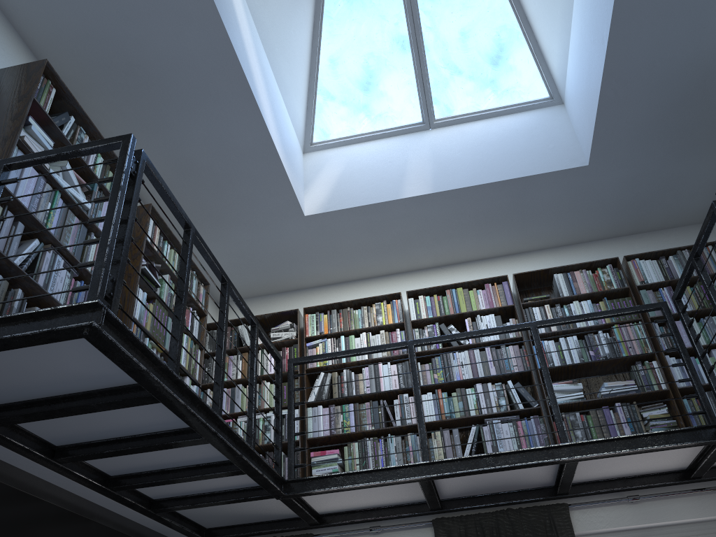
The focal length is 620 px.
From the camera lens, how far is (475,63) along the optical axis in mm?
5033

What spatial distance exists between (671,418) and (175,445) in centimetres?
334

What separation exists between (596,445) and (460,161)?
235 cm

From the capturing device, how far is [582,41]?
14.2 feet

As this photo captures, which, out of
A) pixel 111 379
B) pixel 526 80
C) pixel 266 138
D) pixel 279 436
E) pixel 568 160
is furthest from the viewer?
pixel 526 80

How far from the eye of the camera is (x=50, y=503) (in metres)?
3.26

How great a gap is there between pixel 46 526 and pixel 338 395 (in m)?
2.21

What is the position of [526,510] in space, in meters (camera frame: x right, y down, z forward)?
(1.16, 1.84, 4.27)

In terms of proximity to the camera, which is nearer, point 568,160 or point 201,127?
point 201,127

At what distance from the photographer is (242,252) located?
529 centimetres

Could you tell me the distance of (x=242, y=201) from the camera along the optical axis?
4763mm

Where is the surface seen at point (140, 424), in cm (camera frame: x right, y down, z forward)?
(-103, 85, 293)

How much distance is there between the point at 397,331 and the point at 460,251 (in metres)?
0.98

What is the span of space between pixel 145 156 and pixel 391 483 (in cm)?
239

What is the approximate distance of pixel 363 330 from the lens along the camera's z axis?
5.14 metres

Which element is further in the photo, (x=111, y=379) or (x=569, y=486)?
(x=569, y=486)

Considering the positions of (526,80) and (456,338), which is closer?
(456,338)

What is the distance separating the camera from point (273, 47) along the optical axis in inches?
180

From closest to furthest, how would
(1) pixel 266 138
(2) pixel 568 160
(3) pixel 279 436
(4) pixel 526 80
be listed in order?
(3) pixel 279 436 → (1) pixel 266 138 → (2) pixel 568 160 → (4) pixel 526 80

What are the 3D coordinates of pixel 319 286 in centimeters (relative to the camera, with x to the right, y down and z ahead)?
(-36, 40, 580)

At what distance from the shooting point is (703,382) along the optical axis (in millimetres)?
4377

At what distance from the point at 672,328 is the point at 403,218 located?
6.94ft

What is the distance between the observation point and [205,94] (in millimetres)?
3922
